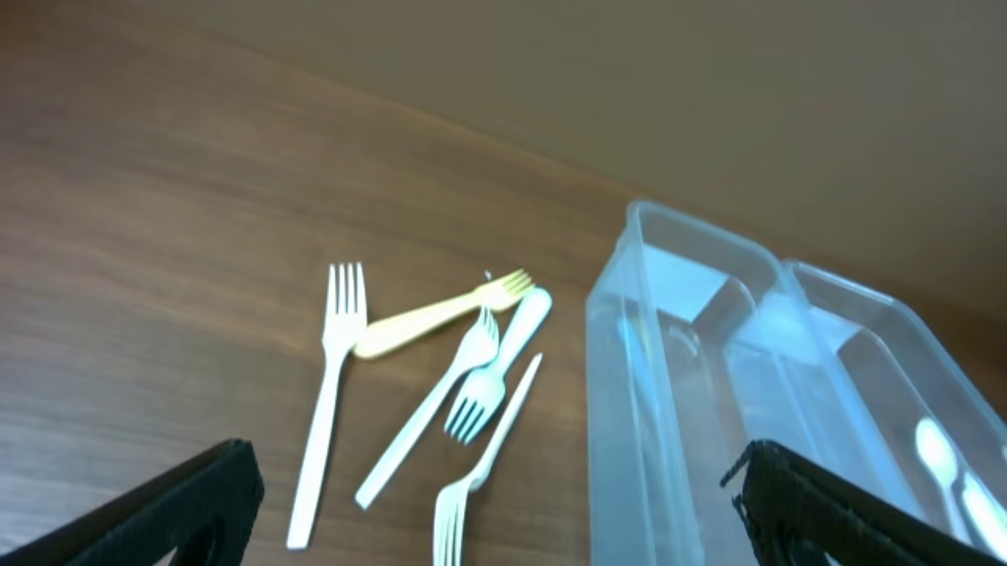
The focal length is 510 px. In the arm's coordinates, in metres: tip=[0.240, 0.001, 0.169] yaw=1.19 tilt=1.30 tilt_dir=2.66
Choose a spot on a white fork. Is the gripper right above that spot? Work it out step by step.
White fork: at (348, 297)
Where the gripper would land: below the picture
Offset right in the picture ≈ -0.046 m
Offset up in the picture ≈ 0.197 m
Picture right, in the arm's axes = (cos(yaw), sin(yaw)) = (cos(1.19), sin(1.19)) = (0.372, 0.928)
Picture up, in the arm's axes = (-sin(yaw), cos(yaw)) = (-0.928, 0.372)
Move = offset right × picture right + offset up × picture up = -0.046 × (0.372, 0.928) + 0.197 × (-0.928, 0.372) = (-0.200, 0.031) m
Target = tip + move = (0.240, 0.001) + (-0.200, 0.031) = (0.040, 0.032) m
Length of the move = √((-0.200)² + 0.031²) = 0.202 m
Lined up (within 0.02 m)? 0.202 ≥ 0.02, so no
